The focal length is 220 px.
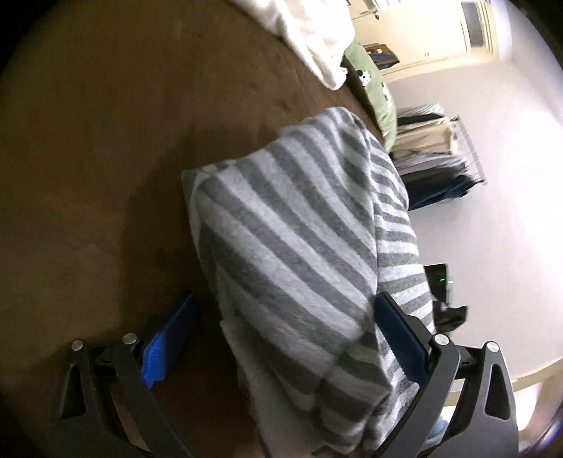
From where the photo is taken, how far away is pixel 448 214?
136.9 centimetres

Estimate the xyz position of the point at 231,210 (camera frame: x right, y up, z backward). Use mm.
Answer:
(-21, 10, -89)

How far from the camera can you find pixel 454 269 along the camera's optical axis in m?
1.263

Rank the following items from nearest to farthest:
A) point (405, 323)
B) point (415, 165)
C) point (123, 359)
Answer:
point (123, 359), point (405, 323), point (415, 165)

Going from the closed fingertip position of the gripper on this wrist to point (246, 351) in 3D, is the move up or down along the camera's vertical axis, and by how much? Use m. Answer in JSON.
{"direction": "down", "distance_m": 0.019}

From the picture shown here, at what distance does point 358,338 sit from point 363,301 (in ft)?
0.066

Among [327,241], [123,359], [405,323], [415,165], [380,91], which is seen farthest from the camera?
[415,165]

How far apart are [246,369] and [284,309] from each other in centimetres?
3.5

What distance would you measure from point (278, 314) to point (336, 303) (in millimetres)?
29

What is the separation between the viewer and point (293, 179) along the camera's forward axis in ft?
0.364

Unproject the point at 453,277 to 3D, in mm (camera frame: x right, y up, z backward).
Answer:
(1318, -335, -1255)

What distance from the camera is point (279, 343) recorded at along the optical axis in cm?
8.3

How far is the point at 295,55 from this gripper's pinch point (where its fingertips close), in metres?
0.404

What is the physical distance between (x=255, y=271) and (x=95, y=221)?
7.3cm

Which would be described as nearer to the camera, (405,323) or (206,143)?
(405,323)

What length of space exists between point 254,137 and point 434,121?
5.511 feet

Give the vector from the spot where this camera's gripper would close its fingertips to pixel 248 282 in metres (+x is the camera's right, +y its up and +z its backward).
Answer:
(-0.014, 0.015, 0.043)

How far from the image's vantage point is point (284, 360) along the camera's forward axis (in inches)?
3.26

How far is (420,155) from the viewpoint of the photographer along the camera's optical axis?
115.2 cm

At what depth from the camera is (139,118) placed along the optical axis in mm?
83

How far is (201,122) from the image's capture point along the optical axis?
0.385 feet

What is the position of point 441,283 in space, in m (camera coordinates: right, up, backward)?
(0.246, -0.075, -0.261)

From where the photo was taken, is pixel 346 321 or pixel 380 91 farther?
pixel 380 91

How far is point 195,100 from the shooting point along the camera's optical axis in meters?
0.115

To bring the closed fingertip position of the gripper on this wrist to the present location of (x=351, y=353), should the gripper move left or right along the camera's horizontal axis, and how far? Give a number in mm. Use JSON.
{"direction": "right", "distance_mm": 34}

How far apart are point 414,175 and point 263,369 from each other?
1.530m

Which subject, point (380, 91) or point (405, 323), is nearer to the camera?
point (405, 323)
